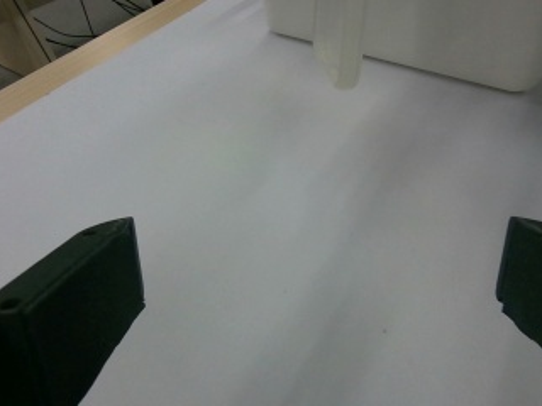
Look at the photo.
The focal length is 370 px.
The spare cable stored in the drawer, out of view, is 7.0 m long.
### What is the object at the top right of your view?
A white plastic bin

### Give the depth of the point at pixel (439, 43) relative to the camera. Round it.
29 centimetres.

### Length of the straight line joining the spot at pixel (397, 264) and the point at pixel (439, 43)? Round it.
20 centimetres.

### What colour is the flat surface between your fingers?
White

### How far from the camera would you say the spot at pixel (424, 78) is? Round it.
32 centimetres.

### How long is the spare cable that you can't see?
7.0 m

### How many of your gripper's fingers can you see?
Two

